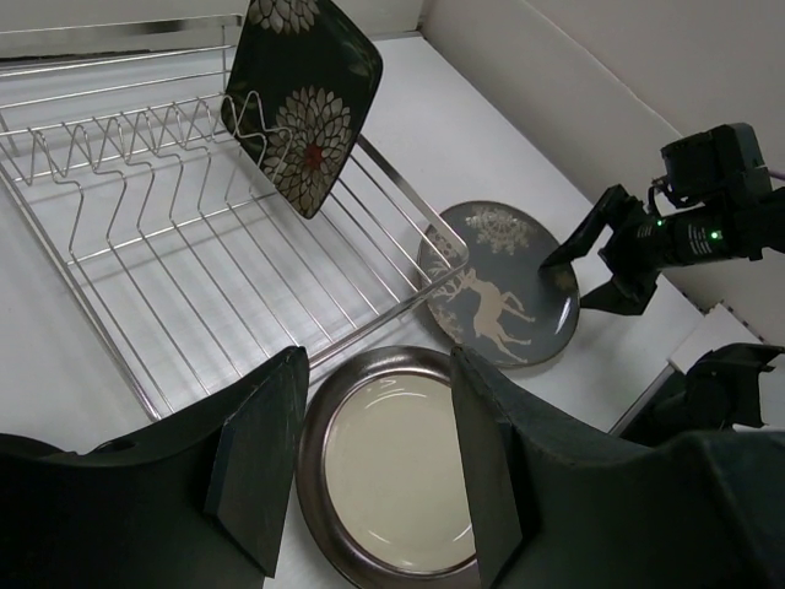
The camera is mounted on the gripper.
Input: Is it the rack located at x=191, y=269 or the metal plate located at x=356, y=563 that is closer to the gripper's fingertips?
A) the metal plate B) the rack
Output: A
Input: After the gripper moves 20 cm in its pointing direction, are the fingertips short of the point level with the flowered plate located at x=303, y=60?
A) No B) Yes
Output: B
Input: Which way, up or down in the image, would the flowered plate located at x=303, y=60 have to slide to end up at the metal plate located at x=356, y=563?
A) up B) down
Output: B
